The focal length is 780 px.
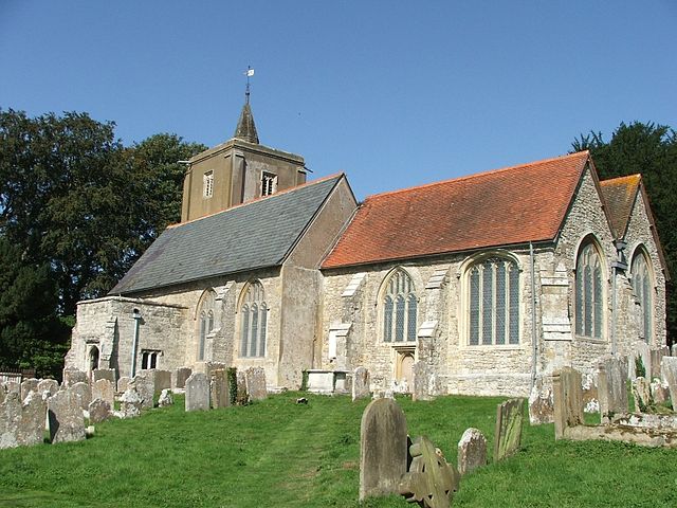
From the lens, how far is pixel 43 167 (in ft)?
141

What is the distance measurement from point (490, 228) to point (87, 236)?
27.1 m

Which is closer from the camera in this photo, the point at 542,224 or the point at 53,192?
the point at 542,224

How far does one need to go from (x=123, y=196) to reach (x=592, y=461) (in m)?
39.5

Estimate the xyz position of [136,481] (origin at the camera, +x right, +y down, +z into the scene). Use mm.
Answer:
(-3153, 3551, 12141)

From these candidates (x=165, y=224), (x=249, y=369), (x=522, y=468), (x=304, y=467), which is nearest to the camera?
(x=522, y=468)

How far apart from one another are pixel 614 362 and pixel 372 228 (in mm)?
15995

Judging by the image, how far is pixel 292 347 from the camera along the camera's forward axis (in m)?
28.1

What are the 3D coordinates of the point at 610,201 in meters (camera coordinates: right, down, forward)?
(9.82, -1.89, 27.98)

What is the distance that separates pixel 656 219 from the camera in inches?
1356

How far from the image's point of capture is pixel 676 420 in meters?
12.6

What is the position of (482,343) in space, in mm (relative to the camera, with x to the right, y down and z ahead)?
(4394, 2720, 23609)

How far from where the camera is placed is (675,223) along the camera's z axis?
33.8 m

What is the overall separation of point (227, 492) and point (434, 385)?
11227 millimetres

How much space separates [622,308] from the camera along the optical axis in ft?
81.9

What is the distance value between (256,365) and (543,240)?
475 inches

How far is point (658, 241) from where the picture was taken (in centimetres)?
2880

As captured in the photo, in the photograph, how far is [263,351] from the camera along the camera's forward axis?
29.2 metres

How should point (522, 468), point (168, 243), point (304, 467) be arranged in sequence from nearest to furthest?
point (522, 468) → point (304, 467) → point (168, 243)

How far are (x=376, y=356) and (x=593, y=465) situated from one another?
53.7 ft

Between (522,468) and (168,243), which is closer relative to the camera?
(522,468)

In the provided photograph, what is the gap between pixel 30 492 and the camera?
1158 cm
